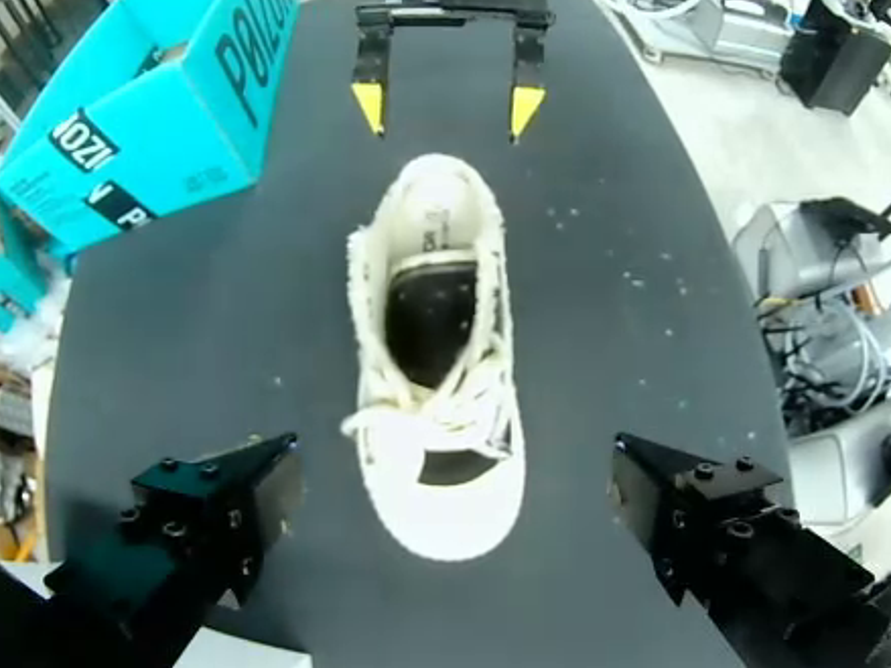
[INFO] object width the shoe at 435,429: 0.07 m
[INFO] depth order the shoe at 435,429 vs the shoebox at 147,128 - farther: the shoebox
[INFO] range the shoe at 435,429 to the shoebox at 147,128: 0.32 m
